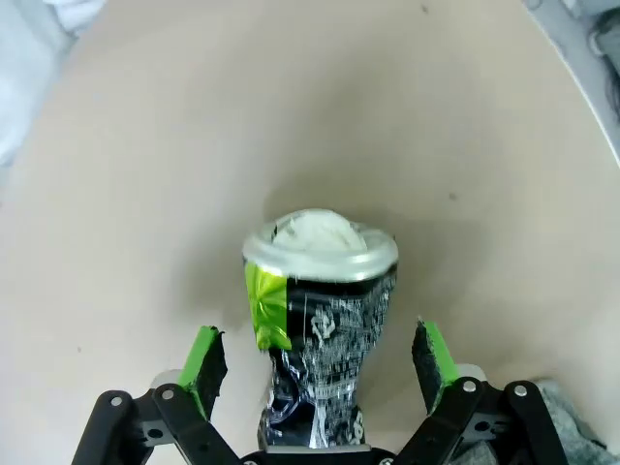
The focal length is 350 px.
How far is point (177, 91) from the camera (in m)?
0.140
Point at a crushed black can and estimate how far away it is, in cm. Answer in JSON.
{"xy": [320, 310], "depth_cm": 10.8}
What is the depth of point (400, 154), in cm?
14.6
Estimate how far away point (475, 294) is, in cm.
16.5
